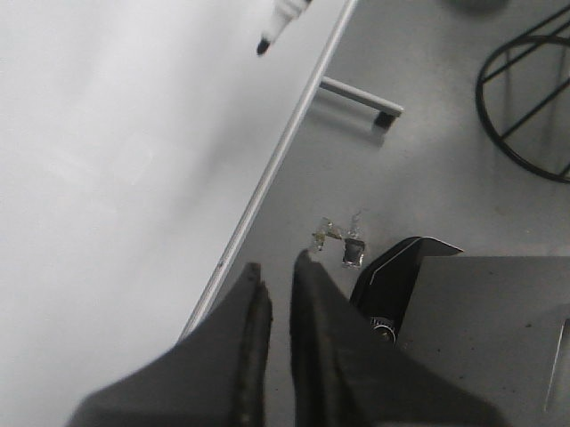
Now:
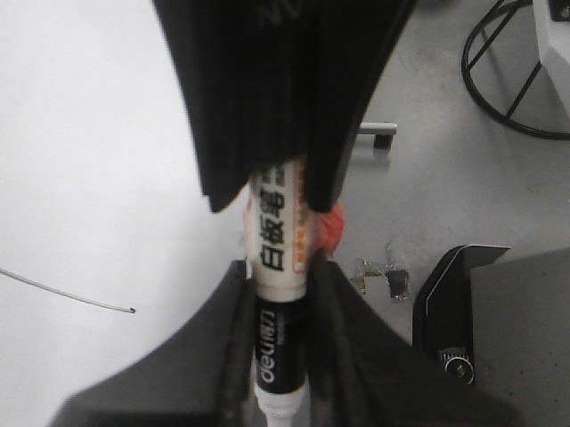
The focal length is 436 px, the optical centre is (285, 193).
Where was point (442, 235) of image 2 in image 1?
[406, 223]
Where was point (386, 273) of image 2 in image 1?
[346, 239]
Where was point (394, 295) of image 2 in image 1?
[346, 260]
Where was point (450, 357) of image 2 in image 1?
[379, 323]
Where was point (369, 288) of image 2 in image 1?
[326, 247]
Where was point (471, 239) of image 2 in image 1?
[431, 234]
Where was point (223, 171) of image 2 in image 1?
moved
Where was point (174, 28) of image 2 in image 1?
moved
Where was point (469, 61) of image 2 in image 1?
[486, 75]
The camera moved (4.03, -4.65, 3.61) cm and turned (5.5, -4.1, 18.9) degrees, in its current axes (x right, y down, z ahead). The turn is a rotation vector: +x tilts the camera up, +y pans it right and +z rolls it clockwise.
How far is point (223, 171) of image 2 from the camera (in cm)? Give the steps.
Same point in image 1: it moved, so can't triangulate
Depth ~ 10.1 cm
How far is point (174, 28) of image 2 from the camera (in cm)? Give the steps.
Same point in image 1: it moved, so can't triangulate
Depth ~ 8.6 cm
